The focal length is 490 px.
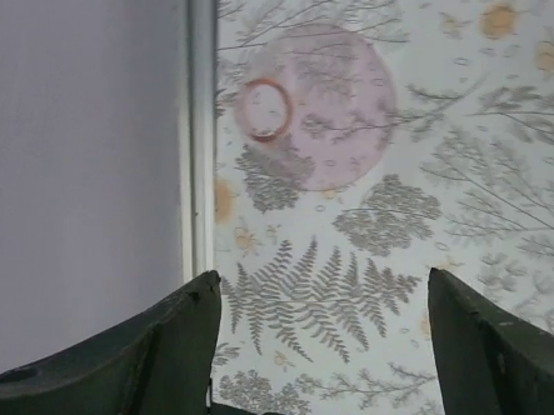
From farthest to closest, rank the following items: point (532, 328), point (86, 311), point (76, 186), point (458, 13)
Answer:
1. point (86, 311)
2. point (76, 186)
3. point (458, 13)
4. point (532, 328)

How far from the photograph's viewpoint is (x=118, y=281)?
15.11 inches

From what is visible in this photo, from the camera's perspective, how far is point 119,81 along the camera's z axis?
36.1cm

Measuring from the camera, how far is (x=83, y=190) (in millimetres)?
341

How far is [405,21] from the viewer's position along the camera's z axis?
1.025ft

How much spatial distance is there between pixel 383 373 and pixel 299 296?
8.6 cm

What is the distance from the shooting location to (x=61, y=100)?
317 mm

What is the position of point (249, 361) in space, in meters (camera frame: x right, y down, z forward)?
(-0.022, 0.126, 0.402)

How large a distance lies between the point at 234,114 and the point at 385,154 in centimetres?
11.5

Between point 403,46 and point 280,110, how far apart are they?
95mm

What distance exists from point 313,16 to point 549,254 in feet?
0.74

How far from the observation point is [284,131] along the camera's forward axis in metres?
0.36

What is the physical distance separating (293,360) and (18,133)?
0.25 m

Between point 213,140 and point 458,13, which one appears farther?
point 213,140

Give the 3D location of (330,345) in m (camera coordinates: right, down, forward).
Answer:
(0.042, 0.107, 0.374)

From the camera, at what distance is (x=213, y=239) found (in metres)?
0.40

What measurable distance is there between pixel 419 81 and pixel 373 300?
158mm

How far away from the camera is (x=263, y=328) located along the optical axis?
39.2 centimetres

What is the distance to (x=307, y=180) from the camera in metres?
0.36

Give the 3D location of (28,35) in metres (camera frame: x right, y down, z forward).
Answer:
(-0.138, -0.096, 0.290)

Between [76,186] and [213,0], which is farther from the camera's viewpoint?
[213,0]

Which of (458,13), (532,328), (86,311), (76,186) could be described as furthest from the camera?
(86,311)
